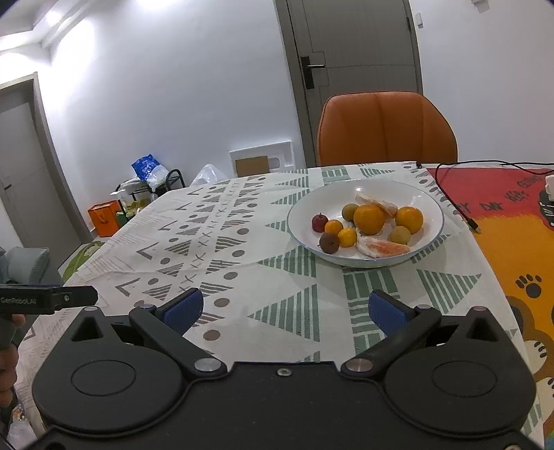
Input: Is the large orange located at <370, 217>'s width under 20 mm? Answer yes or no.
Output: No
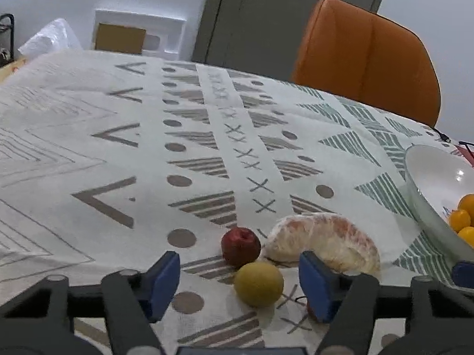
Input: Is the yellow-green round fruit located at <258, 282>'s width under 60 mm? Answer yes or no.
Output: Yes
